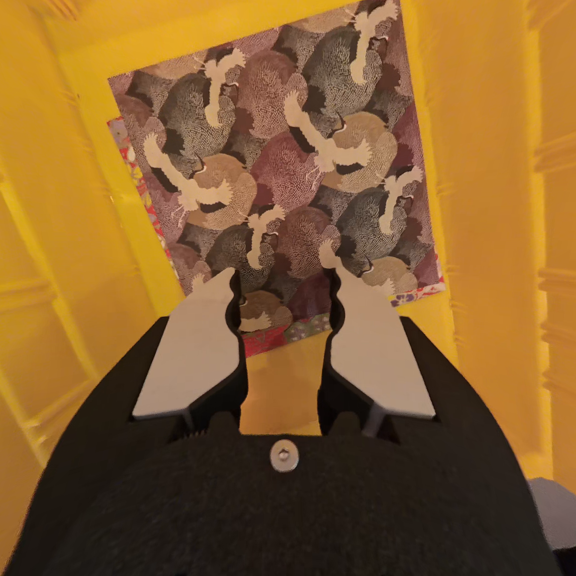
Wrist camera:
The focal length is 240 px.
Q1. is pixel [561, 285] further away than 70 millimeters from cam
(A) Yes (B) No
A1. (A)

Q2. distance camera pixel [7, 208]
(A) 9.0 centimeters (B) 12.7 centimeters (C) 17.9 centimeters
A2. (A)

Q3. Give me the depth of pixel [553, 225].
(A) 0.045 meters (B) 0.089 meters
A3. (B)

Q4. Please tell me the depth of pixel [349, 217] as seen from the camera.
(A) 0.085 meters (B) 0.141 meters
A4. (B)

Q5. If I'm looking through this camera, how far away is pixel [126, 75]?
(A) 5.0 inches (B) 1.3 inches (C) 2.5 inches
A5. (A)

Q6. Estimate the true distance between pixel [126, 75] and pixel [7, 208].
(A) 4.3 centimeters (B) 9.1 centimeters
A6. (B)

